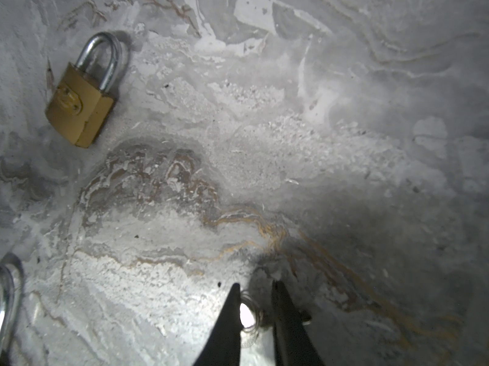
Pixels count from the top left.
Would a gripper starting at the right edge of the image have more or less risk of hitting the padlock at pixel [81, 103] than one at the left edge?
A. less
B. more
A. less

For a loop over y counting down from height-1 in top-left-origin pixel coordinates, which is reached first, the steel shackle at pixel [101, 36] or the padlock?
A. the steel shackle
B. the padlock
B. the padlock

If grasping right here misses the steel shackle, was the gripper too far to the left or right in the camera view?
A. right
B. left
A. right

